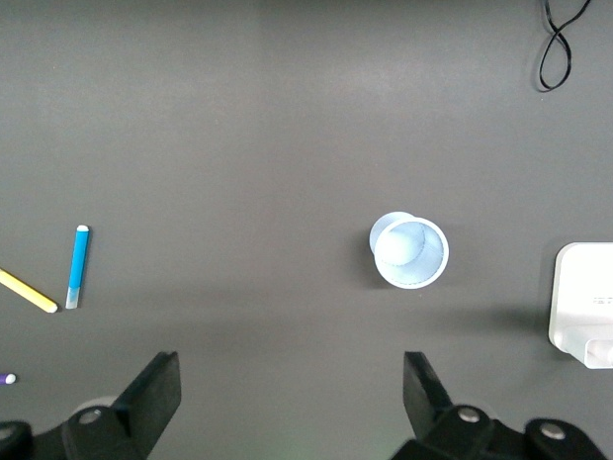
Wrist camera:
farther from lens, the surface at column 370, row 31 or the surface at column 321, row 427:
the surface at column 321, row 427
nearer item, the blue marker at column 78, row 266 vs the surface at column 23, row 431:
the surface at column 23, row 431
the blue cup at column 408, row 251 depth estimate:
55 cm
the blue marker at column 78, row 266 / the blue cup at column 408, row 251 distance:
50 cm
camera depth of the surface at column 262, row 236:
57 cm
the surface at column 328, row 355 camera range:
60 cm
